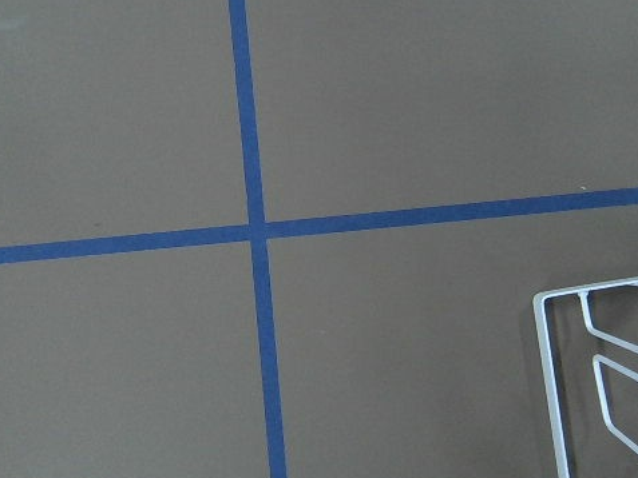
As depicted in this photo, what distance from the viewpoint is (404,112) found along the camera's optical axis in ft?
1.242

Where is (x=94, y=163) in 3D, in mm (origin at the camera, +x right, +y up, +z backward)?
(-138, 47, -378)

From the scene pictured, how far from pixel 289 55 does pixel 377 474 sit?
10.23 inches

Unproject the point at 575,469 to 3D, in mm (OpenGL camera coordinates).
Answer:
(152, -137, -378)

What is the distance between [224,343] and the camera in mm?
379

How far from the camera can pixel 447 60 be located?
0.379 metres

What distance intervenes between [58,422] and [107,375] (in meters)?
0.041

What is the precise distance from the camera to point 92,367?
37.8cm

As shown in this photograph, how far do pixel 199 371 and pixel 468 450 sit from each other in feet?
0.550

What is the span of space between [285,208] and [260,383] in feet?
0.351

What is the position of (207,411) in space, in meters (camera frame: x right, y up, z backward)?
(-0.067, -0.104, -0.378)

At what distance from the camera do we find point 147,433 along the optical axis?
1.241 feet

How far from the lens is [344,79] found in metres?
0.379

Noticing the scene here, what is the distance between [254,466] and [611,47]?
1.098 feet

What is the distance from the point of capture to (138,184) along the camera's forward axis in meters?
0.378

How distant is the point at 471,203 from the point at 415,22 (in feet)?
0.384

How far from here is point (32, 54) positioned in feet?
1.241

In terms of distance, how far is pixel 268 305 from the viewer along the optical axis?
1.243ft
